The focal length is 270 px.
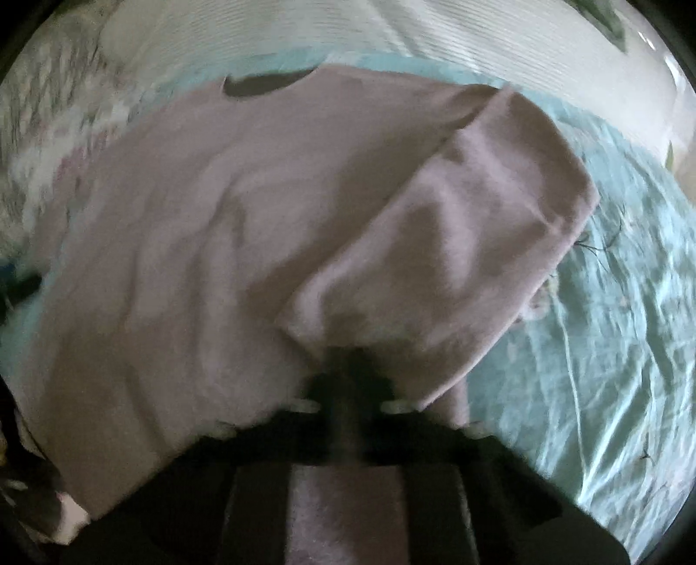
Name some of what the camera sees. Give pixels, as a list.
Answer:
- light blue sheet (609,347)

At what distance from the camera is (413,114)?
23.9 cm

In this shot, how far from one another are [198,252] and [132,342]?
0.281ft

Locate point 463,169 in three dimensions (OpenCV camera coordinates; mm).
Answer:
(89, -89, 176)

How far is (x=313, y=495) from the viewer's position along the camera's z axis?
0.093m

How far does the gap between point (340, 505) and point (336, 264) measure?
12.8cm

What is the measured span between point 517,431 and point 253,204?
0.759ft

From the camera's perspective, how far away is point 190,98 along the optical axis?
0.322m

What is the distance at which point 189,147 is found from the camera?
25.5cm

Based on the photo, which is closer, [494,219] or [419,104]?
[494,219]

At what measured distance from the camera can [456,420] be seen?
0.338ft

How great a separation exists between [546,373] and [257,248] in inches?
7.72

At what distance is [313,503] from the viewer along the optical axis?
91 millimetres

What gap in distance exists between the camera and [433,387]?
0.105 metres

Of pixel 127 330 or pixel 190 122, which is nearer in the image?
pixel 127 330

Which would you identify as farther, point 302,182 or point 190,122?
point 190,122

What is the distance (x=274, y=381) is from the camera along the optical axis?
0.132 meters

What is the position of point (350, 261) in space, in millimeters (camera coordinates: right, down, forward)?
(3, -15, 158)
